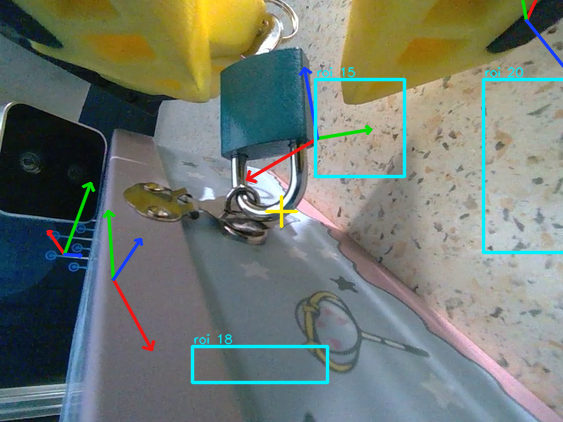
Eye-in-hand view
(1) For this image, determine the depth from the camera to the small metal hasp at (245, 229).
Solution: Estimated at 3.6 in.
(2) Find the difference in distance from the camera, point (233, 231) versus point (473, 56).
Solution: Looks like 1.0 in.
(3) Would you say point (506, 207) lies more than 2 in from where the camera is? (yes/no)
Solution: Yes.
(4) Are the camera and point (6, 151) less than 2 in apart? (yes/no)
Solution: No.
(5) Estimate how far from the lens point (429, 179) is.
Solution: Looks like 3.6 in.
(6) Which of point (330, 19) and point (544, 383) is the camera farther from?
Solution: My answer is point (330, 19).
